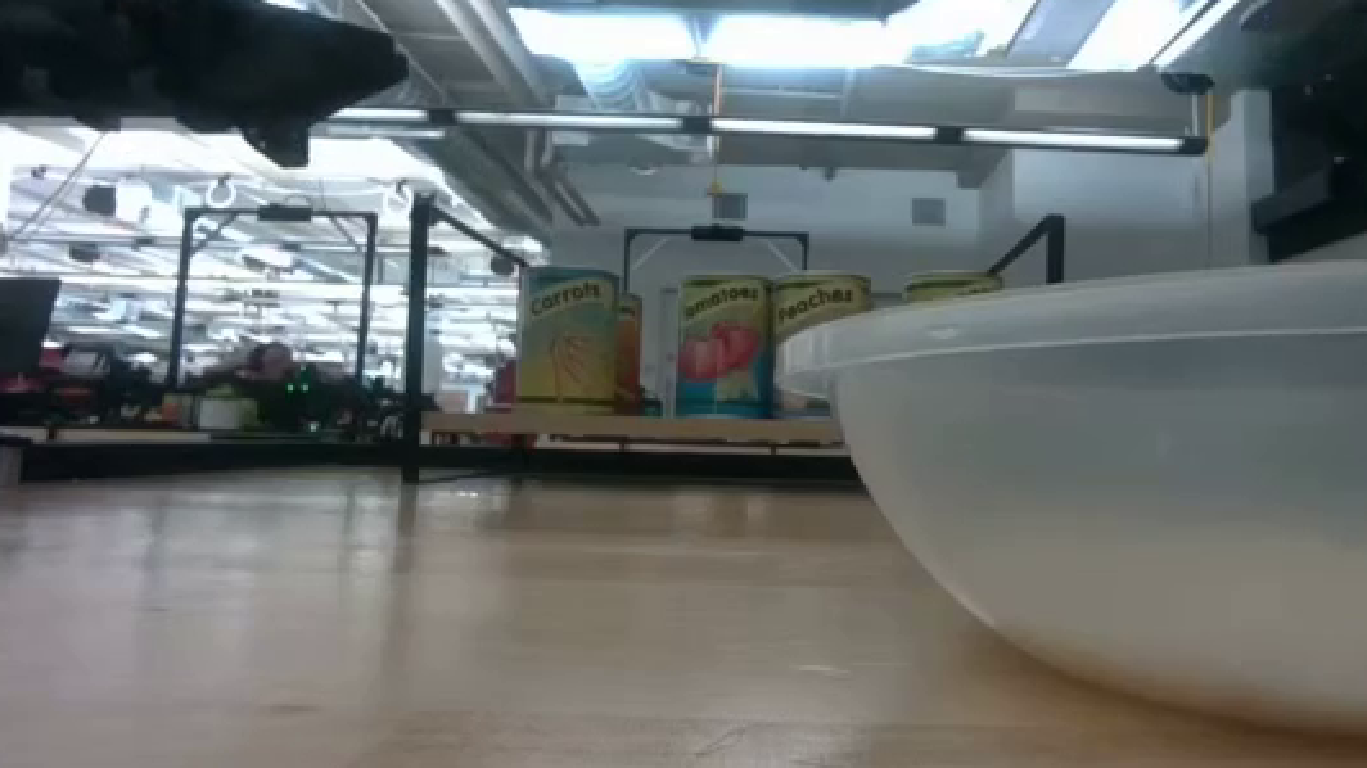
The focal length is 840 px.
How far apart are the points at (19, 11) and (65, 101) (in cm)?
3.8
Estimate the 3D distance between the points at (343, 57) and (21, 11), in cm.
12.6
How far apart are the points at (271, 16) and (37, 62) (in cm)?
9.6
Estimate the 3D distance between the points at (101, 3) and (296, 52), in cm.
8.0
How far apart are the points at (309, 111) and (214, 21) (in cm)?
5.8
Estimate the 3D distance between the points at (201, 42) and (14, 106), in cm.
10.5
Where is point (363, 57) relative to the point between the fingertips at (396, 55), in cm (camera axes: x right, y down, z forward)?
-0.7, 0.7, -1.7
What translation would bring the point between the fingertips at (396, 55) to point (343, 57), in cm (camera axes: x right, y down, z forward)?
-1.5, 0.9, -2.1
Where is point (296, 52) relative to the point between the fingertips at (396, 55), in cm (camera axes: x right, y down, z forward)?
-3.2, 0.9, -2.8
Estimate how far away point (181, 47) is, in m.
0.350
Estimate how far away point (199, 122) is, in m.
0.400
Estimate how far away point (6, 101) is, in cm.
36.9
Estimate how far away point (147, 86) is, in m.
0.365
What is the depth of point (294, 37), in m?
0.376
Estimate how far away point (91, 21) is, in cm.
30.0
